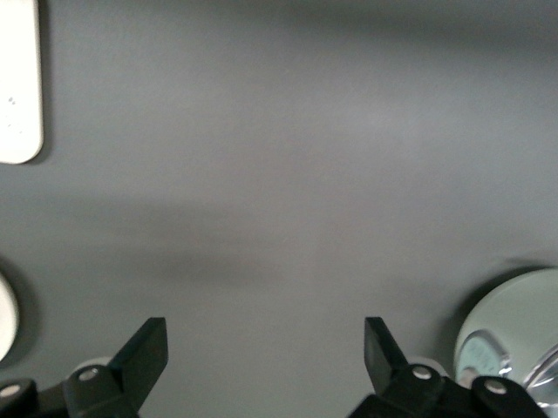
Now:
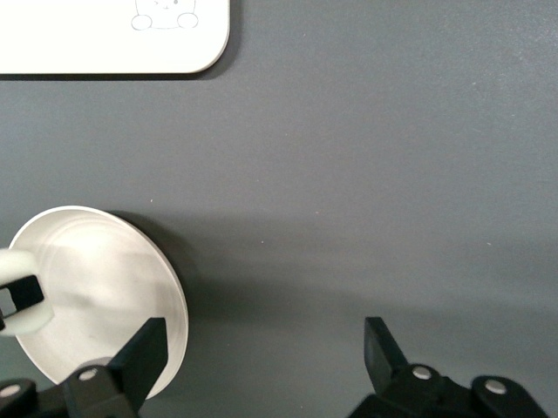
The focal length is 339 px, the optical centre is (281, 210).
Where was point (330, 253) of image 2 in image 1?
[112, 274]
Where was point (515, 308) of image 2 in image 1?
[215, 305]
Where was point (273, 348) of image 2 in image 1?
[81, 332]
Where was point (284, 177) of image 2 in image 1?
[82, 228]
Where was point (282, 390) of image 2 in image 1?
[88, 359]
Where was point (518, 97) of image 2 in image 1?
[205, 194]
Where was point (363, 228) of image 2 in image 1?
[130, 259]
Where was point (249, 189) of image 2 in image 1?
[61, 234]
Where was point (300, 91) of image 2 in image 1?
[89, 179]
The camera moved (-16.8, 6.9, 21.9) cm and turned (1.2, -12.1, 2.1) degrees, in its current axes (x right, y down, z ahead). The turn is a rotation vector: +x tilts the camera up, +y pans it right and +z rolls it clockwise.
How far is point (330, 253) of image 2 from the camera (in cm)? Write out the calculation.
Same point in image 1: (112, 274)
Lens distortion: small
Without the rotation = (112, 274) rotated by (-1.2, 12.1, -2.1) degrees = (196, 281)
Disparity in x = 196 - 330 = -134 px
Pixels from centre = 196 - 281 = -85 px
Depth = (focal length * move right - pixels from centre * move ahead) / disparity = (339 * (-16.8) - (-85) * 21.9) / (-134) = (-5695.2 - (-1861.5)) / (-134) = -3833.7 / (-134) = 28.6 cm
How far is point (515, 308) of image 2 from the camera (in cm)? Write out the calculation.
Same point in image 1: (215, 305)
Lens distortion: small
Without the rotation = (215, 305) rotated by (-1.2, 12.1, -2.1) degrees = (291, 312)
Disparity in x = 291 - 515 = -224 px
Pixels from centre = 291 - 281 = 10 px
Depth = (focal length * move right - pixels from centre * move ahead) / disparity = (339 * (-16.8) - 10 * 21.9) / (-224) = (-5695.2 - 219) / (-224) = -5914.2 / (-224) = 26.4 cm
